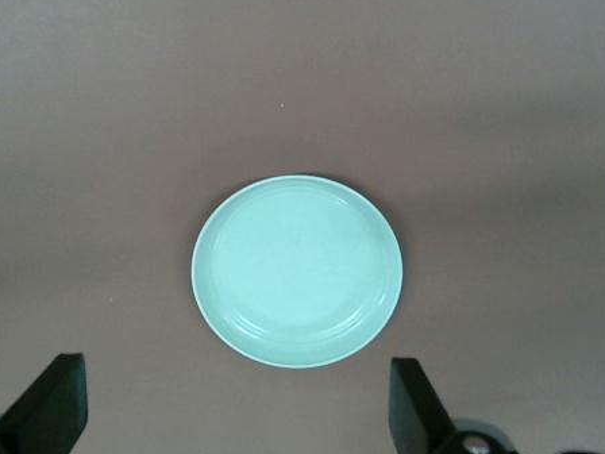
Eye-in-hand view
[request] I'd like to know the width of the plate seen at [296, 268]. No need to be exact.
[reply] 8 in
